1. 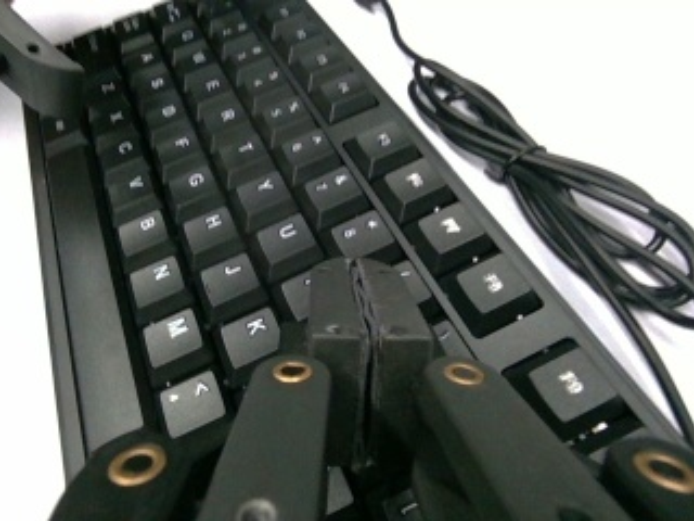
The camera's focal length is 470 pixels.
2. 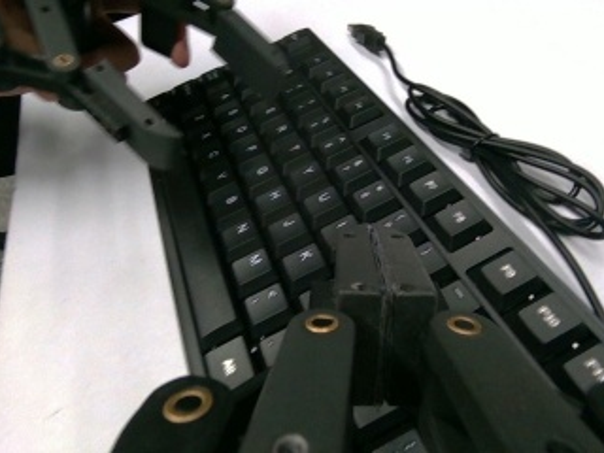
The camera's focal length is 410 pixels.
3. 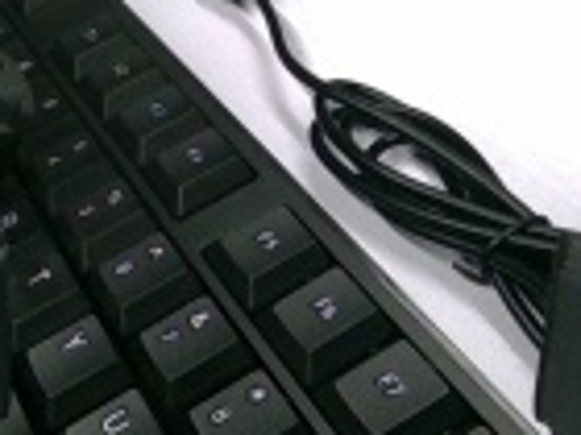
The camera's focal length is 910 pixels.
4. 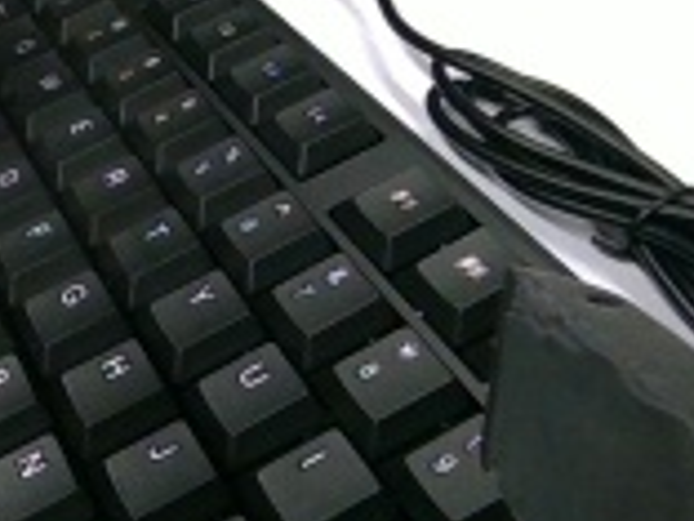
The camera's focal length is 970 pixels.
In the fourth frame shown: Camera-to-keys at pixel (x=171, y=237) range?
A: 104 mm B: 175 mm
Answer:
B: 175 mm
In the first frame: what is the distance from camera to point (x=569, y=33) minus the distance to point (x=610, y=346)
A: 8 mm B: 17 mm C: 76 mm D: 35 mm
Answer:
C: 76 mm
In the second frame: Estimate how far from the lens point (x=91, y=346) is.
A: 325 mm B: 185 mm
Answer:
B: 185 mm
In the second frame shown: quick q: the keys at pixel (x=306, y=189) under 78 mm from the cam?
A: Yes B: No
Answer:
B: No
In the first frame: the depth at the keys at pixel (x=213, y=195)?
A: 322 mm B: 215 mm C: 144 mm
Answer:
C: 144 mm
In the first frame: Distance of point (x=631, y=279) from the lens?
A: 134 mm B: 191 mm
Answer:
A: 134 mm
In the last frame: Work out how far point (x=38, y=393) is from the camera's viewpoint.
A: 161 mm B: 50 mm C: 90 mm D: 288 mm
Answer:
A: 161 mm
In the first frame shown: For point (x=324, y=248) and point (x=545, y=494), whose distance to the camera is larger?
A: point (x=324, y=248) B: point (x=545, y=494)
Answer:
A: point (x=324, y=248)
